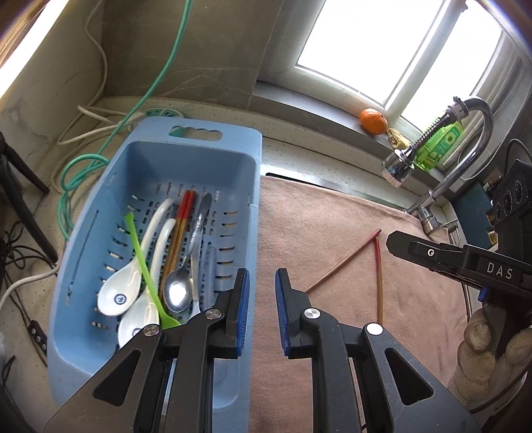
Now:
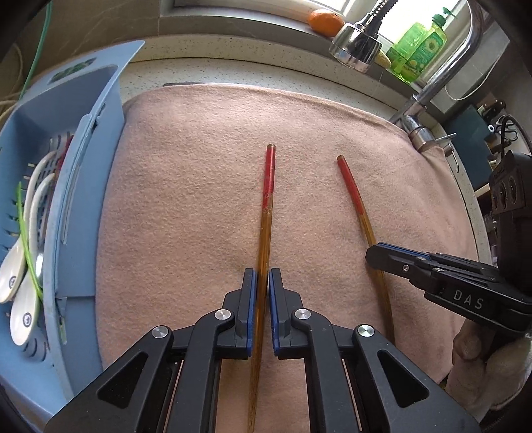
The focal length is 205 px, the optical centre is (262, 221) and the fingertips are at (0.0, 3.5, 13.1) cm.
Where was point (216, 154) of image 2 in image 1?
[312, 242]
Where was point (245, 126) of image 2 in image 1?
[326, 222]
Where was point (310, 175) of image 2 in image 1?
[359, 259]
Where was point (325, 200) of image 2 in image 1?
[366, 274]
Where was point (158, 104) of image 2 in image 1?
[270, 192]
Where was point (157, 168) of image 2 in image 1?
[280, 245]
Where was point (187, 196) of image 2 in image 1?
[299, 266]
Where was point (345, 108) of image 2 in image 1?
[381, 208]
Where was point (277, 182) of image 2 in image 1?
[343, 263]
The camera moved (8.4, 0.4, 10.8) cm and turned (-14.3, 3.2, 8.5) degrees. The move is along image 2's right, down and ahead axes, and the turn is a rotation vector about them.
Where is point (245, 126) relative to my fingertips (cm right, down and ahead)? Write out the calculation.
Match in image 1: (326, 222)
Lens distortion: too large to triangulate
Estimated depth ~ 16.6 cm
Right of the camera ~ -1.5 cm
Down from the camera ~ -8.4 cm
From the fingertips = (right, down, depth) - fingertips = (-1.5, -8.4, 16.6) - (0.0, 3.5, 13.1) = (-1.5, -11.9, 3.5) cm
Between the fingers? no
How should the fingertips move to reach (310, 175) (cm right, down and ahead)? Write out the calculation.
Match in image 1: (359, 259)
Lens distortion: too large to triangulate
Estimated depth ~ 16.6 cm
Right of the camera ~ 4.0 cm
Down from the camera ~ -3.9 cm
From the fingertips = (right, down, depth) - fingertips = (4.0, -3.9, 16.6) - (0.0, 3.5, 13.1) = (4.0, -7.4, 3.5) cm
Between the fingers? no
